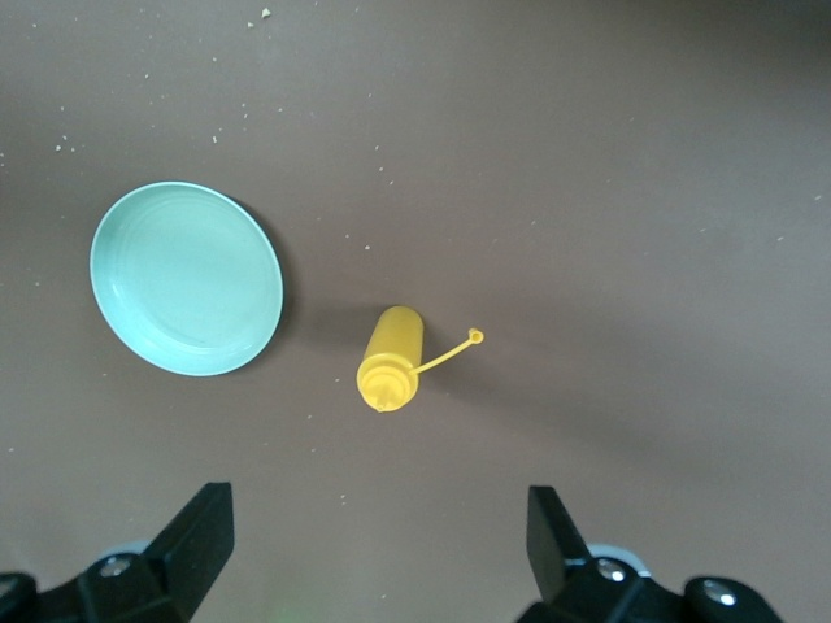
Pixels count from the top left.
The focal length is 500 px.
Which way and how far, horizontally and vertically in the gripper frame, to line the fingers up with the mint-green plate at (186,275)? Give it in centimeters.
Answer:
22.8 centimeters left, 5.7 centimeters up
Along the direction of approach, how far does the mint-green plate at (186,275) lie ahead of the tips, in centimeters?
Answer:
approximately 36.8 centimeters
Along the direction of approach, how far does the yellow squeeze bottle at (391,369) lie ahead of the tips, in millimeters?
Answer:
approximately 215 millimeters
